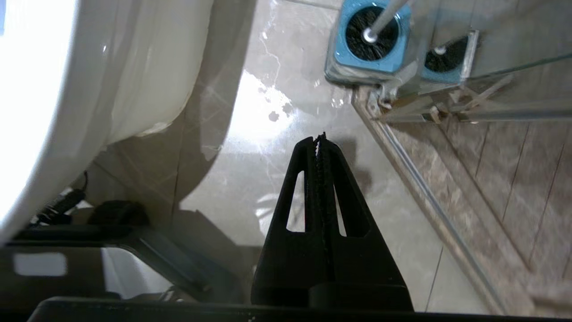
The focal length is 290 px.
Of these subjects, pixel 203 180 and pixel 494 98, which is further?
pixel 203 180

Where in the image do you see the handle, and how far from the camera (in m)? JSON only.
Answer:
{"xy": [386, 16], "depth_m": 0.359}

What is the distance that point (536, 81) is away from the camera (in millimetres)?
200

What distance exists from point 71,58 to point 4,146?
0.262ft

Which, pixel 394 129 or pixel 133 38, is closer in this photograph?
pixel 133 38

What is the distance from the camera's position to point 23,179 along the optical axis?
0.205m

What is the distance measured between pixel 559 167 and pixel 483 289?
11.53 inches

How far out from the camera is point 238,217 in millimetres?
617

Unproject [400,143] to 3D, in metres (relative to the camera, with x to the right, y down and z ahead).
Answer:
(0.226, -0.035, 0.569)

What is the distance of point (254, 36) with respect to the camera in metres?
0.583

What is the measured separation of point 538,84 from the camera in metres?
0.198

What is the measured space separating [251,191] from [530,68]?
49.7 centimetres

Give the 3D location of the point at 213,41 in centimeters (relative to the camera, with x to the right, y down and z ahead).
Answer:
(-15.0, -24.4, 58.6)

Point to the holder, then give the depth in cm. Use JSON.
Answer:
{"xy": [369, 40], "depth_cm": 42.4}

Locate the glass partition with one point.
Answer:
[491, 49]

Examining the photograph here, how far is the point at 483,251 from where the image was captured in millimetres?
582

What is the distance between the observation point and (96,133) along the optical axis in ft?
0.898

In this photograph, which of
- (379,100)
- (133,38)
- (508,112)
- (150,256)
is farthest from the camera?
(379,100)

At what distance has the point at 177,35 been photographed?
18.33 inches

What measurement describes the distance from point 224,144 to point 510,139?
1.924ft
